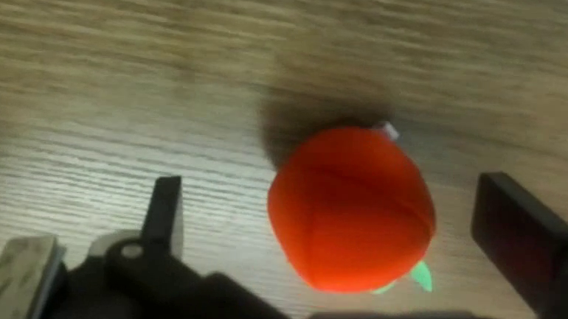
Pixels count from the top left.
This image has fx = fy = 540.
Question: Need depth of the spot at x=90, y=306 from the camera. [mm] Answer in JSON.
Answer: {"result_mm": 101}

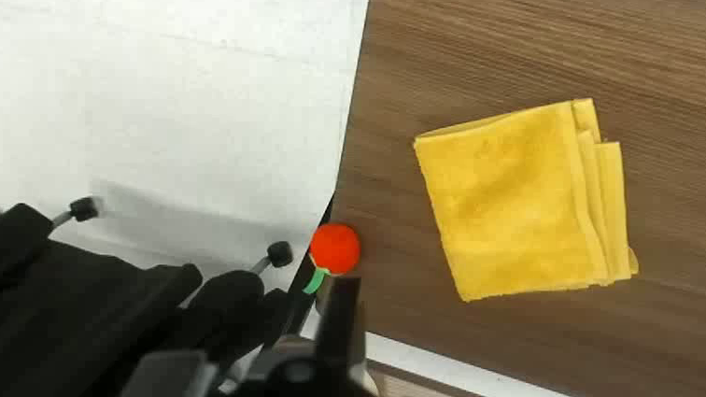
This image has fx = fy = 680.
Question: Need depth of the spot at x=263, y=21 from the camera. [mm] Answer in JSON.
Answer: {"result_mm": 1455}

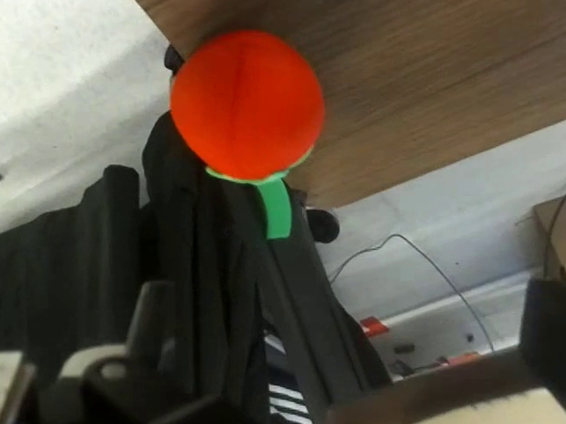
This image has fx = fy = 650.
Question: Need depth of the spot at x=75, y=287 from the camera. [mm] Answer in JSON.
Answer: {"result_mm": 1032}

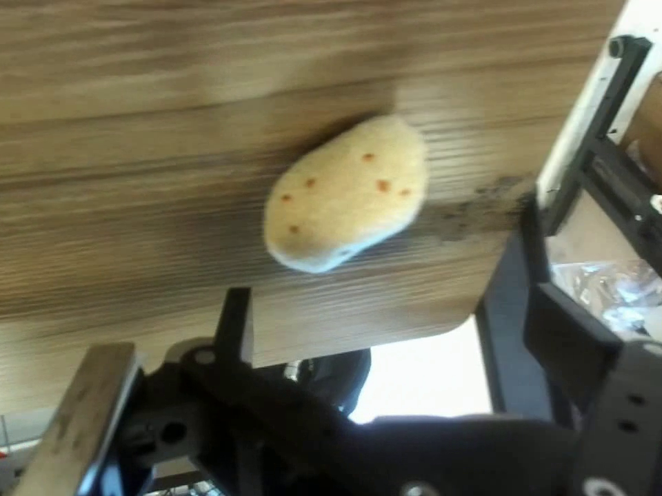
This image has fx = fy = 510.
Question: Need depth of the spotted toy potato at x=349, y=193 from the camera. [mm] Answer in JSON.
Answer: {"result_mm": 158}

